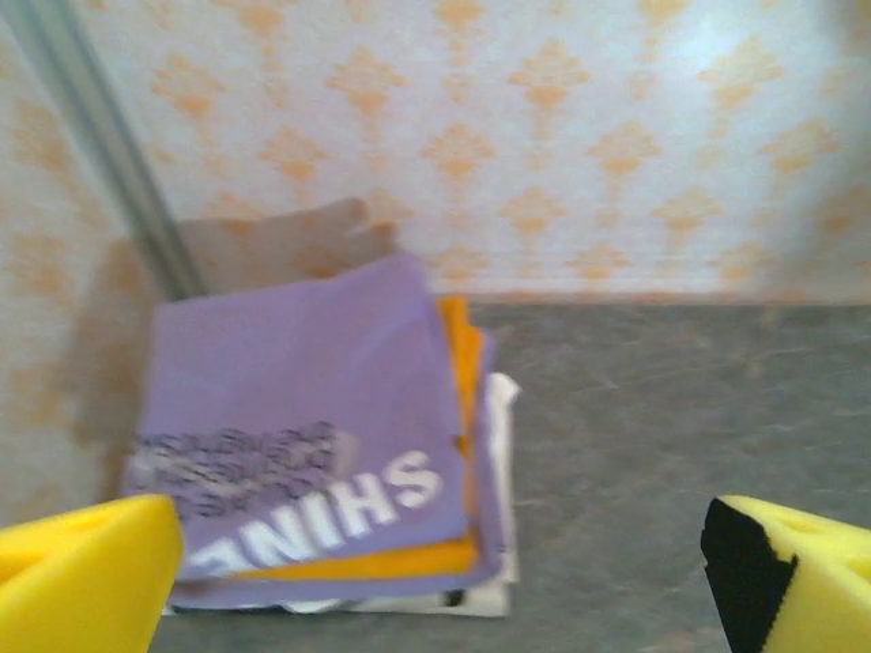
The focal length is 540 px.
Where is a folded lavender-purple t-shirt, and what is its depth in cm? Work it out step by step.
Position in the image: (300, 395)
Opposite edges: (137, 444), (455, 392)
Apparent span = sqrt((455 - 137)**2 + (444 - 392)**2) = 322 px
Physical span ~ 20.0 cm
Depth = focal length * physical span / apparent span = 540 * 20.0 / 322 = 33.5 cm
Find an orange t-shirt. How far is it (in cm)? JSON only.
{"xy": [460, 357], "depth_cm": 38.7}
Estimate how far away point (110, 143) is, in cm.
43.7
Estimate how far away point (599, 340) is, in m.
0.52
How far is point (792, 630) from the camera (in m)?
0.07
